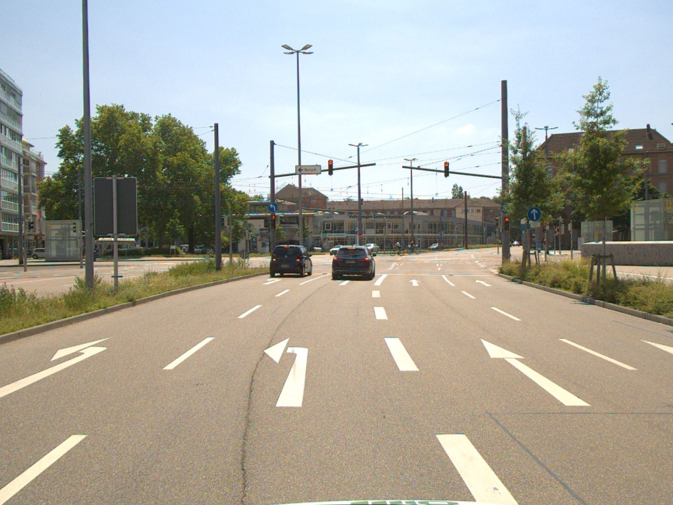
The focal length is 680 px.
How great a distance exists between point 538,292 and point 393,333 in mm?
11715

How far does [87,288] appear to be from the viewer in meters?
17.7

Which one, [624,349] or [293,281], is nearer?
[624,349]

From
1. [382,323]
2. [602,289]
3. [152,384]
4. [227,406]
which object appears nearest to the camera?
[227,406]

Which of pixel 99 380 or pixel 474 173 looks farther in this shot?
pixel 474 173

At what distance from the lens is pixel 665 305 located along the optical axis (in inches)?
588

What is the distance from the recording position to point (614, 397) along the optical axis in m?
7.04

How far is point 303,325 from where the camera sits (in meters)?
13.4

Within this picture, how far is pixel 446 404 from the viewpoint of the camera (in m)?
6.78

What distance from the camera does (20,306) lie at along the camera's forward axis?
14.1m

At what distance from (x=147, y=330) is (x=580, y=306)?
11.0 metres

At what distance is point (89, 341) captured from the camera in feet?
36.5

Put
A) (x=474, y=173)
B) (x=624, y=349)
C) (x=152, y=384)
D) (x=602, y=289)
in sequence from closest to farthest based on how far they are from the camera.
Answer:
(x=152, y=384), (x=624, y=349), (x=602, y=289), (x=474, y=173)

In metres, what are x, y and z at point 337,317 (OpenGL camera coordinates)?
(0.02, -1.35, -14.73)

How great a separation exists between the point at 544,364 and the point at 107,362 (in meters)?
5.84

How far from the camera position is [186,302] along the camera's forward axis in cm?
1823

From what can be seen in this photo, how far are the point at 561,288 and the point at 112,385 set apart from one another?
17871mm

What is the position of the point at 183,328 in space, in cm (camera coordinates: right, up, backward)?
(-288, -135, -1294)

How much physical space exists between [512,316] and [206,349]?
299 inches

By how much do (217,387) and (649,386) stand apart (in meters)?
4.87

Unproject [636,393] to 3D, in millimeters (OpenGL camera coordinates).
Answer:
(3287, -1473, -7303)

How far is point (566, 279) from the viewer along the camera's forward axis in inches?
888

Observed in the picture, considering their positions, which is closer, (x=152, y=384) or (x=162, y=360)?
(x=152, y=384)
